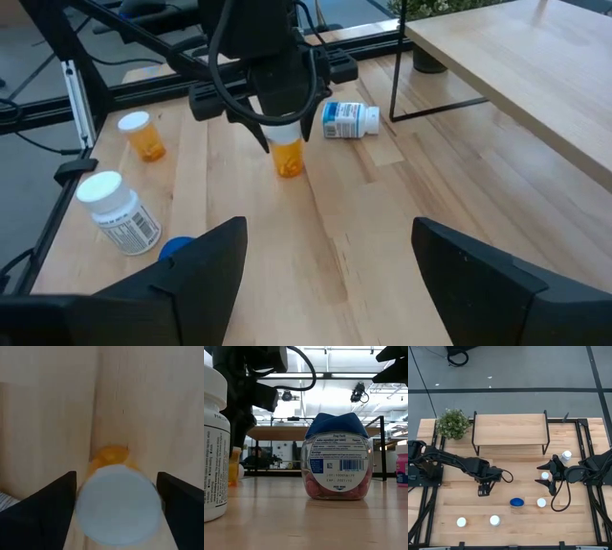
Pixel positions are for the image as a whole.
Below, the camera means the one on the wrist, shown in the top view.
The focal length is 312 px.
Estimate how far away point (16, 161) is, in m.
0.545
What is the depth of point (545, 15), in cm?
36.3
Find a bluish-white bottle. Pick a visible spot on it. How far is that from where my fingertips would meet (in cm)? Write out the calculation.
Where the fingertips would meet: pixel (334, 228), depth ≈ 10.9 cm
Bluish-white bottle: pixel (349, 117), depth ≈ 44.4 cm
Ahead = object depth - fingertip depth = 44.4 - 10.9 = 33.5 cm
Right of the fingertips ≈ 5.4 cm
Down from the fingertips ≈ -10.1 cm
Straight-line distance = √(ahead² + right² + down²) = √(33.5² + 5.4² + (-10.1)²) = 35.4 cm
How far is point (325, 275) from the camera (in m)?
0.319
